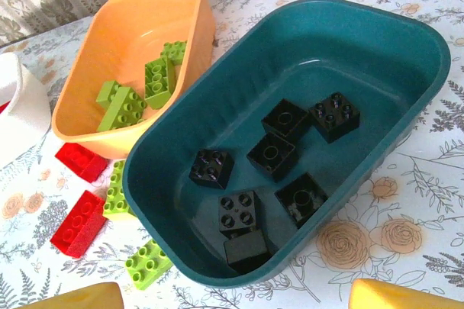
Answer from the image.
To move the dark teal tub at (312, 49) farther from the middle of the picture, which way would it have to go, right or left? right
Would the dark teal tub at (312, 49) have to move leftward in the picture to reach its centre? yes
